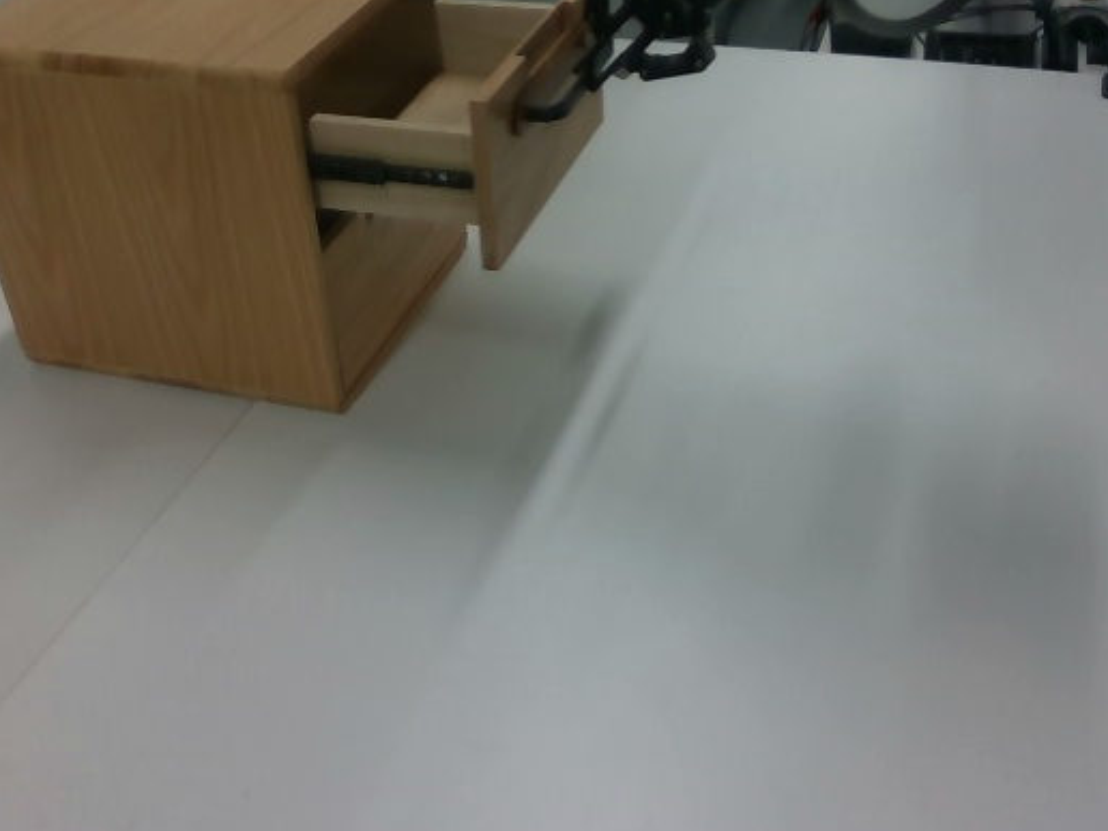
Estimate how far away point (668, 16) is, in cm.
103.6
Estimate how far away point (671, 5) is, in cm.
103.9
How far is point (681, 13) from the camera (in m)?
1.039
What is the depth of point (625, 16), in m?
1.055
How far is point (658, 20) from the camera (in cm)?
104.2
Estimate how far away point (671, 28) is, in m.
1.050
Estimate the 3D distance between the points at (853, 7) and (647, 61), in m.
0.238
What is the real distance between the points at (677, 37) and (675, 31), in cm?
0.6
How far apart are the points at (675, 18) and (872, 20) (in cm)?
20.4
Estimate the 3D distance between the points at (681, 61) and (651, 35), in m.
0.032
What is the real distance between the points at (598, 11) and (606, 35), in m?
0.020
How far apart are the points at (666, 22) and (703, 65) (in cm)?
4.6
